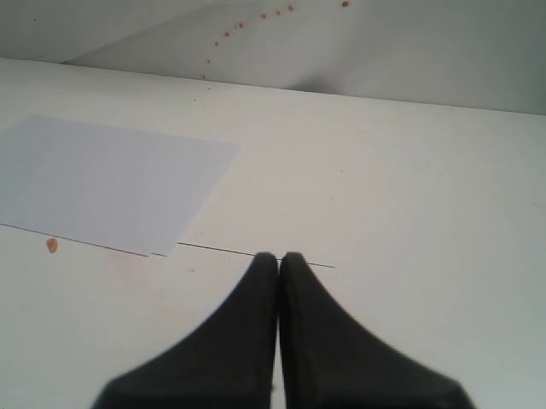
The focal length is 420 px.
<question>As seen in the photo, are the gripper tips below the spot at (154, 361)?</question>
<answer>No</answer>
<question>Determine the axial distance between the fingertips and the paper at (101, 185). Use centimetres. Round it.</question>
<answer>33 cm</answer>
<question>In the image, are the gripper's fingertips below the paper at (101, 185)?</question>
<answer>Yes</answer>
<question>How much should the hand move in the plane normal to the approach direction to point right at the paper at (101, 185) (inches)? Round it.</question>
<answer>Left 7 in and down 3 in</answer>
